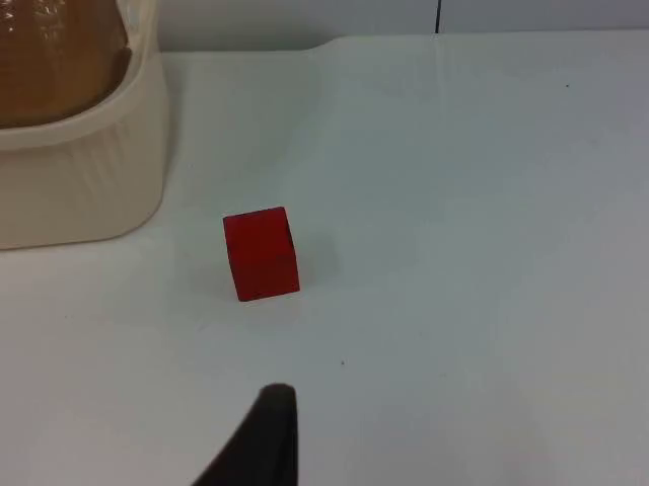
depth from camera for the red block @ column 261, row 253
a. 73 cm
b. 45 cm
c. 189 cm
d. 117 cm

b. 45 cm

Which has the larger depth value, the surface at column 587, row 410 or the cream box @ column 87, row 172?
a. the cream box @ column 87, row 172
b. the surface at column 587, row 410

a. the cream box @ column 87, row 172

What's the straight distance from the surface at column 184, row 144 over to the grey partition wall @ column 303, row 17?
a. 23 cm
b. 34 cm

a. 23 cm

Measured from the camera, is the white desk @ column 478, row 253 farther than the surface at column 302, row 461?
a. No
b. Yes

b. Yes

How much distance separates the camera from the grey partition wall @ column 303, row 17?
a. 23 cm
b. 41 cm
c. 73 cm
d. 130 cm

c. 73 cm

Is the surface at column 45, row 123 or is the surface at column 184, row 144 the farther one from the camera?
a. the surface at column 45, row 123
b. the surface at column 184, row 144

b. the surface at column 184, row 144

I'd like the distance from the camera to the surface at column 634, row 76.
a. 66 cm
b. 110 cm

a. 66 cm

